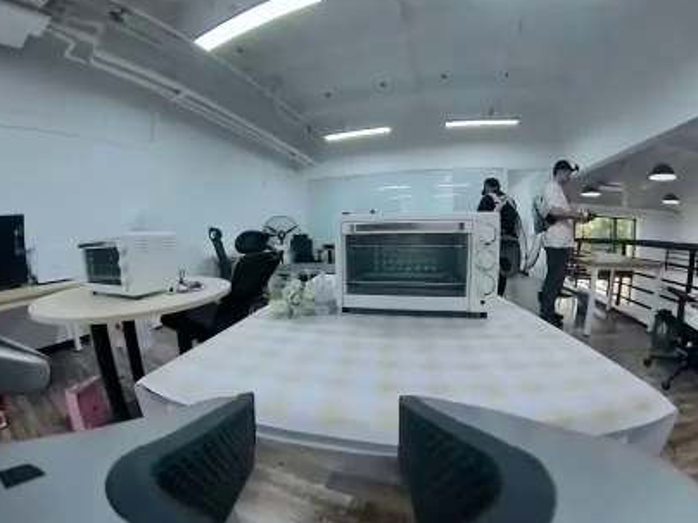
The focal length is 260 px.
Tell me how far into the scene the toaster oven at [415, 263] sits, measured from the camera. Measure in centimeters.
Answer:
69.9 centimeters
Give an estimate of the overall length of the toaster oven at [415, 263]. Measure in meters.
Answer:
0.442 meters
